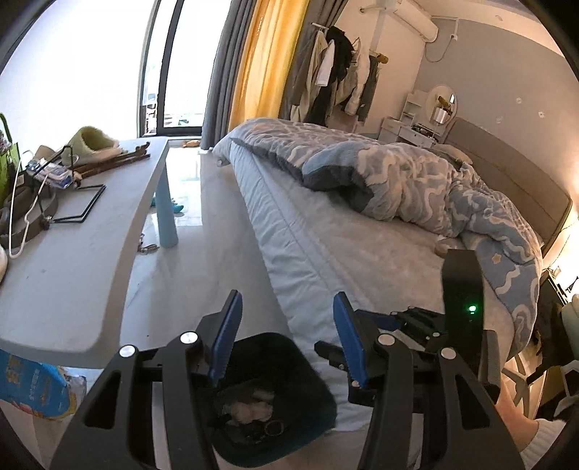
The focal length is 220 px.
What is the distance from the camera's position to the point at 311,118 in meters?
1.721

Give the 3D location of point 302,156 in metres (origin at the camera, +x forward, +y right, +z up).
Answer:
(0.545, 0.039, 0.216)

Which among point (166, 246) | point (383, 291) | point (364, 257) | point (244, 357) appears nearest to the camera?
point (383, 291)

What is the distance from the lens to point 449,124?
161.9 centimetres

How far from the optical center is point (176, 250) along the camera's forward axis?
0.861m

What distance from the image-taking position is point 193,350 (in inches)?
2.75

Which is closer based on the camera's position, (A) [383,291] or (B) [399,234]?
(A) [383,291]

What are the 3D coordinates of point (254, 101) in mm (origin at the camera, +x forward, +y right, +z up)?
(1611, -282, 1180)

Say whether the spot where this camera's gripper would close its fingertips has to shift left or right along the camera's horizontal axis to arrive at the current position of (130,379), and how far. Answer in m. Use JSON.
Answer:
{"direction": "left", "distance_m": 0.052}

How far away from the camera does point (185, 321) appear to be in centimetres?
63.5

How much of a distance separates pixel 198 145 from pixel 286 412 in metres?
2.126

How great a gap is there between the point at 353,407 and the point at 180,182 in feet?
4.737

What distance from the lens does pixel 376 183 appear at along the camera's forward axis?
1.328ft

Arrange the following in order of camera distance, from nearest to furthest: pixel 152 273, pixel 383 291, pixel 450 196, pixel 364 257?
pixel 383 291 < pixel 364 257 < pixel 450 196 < pixel 152 273

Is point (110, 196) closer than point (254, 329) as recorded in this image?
Yes

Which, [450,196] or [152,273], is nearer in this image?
[450,196]

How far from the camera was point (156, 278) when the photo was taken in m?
0.726

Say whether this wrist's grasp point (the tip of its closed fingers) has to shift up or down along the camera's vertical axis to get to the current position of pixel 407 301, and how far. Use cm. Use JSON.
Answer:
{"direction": "down", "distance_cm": 5.9}

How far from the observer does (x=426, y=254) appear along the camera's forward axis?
43.3cm

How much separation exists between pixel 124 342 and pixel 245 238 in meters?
0.683

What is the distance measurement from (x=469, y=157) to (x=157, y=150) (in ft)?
7.577

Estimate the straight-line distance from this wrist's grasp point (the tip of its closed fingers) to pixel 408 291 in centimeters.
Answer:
26.3

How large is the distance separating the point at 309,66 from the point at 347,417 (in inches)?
78.57

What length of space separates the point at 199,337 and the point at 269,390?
570 mm

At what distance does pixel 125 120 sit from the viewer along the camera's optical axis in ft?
4.178

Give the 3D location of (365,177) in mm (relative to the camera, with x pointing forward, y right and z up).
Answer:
(405, 153, 122)

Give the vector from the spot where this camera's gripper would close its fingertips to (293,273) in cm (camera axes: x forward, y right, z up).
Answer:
(34.2, 1.3, -3.8)
